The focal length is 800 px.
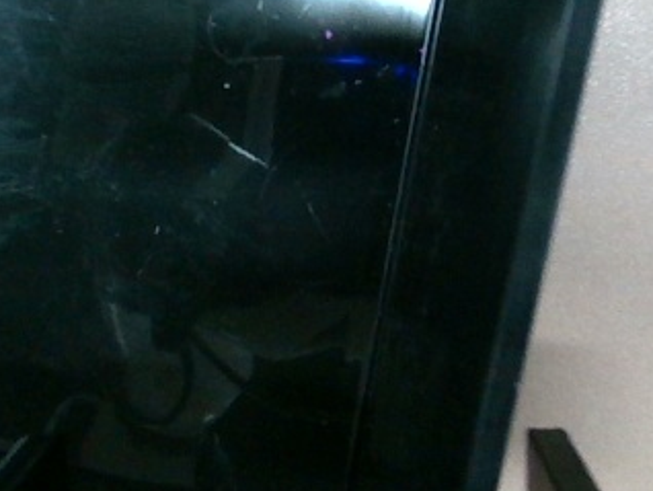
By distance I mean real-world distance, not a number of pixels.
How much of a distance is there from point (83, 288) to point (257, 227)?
46 mm

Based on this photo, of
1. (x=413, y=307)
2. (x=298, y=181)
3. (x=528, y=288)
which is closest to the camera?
(x=528, y=288)

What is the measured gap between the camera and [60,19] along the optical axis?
0.591ft

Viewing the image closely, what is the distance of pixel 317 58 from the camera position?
0.178 m

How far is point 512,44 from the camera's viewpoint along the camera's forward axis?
10.9 centimetres

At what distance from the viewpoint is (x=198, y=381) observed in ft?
0.659

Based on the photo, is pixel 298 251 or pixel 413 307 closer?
pixel 413 307

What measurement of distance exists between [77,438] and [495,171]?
0.466ft

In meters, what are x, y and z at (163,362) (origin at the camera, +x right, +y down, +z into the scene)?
(-0.040, 0.028, 0.200)

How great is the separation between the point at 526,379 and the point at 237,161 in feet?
0.284

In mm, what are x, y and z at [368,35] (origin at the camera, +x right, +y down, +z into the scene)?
(10, -47, 176)

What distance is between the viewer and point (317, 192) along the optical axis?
186 millimetres

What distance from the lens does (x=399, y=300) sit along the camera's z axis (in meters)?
0.180

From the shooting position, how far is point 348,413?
0.200 metres

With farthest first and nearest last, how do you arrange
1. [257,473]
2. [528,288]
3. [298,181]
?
[257,473], [298,181], [528,288]

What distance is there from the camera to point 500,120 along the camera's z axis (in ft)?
0.364

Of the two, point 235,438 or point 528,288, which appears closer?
point 528,288

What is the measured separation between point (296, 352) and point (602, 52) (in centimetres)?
10.0

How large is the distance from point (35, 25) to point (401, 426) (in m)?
0.121

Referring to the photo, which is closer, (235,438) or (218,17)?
(218,17)

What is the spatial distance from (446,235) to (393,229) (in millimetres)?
48

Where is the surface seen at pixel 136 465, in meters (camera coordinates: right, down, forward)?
(-0.048, 0.055, 0.208)

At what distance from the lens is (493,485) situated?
0.354ft
